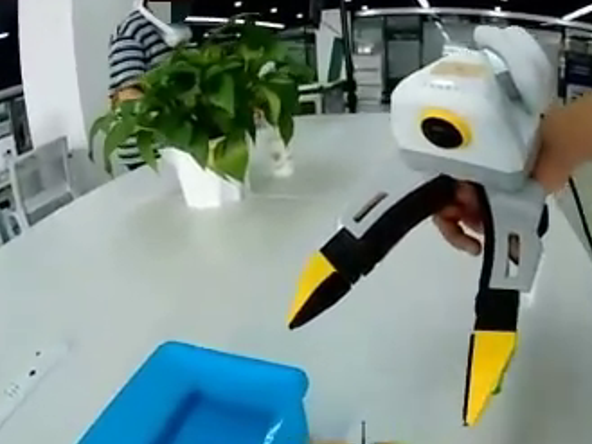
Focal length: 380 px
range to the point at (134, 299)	17.2 in
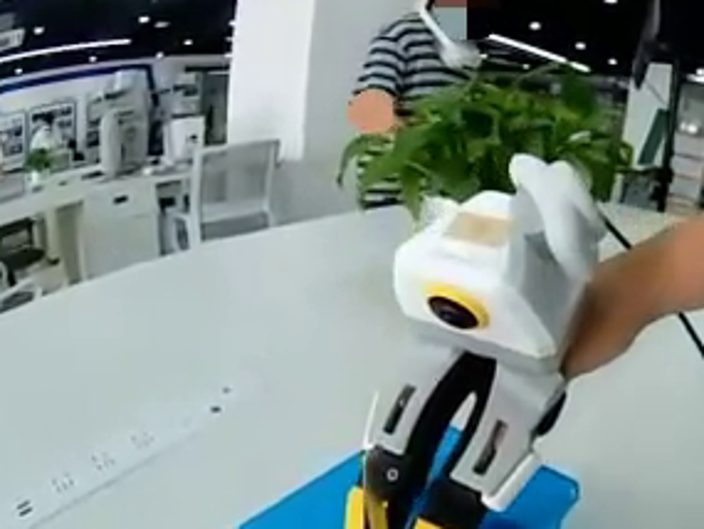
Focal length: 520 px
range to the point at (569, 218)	7.1 in
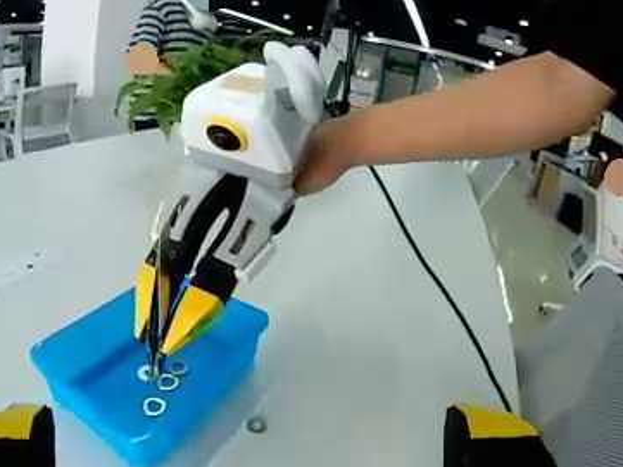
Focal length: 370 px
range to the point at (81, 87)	97.5 in
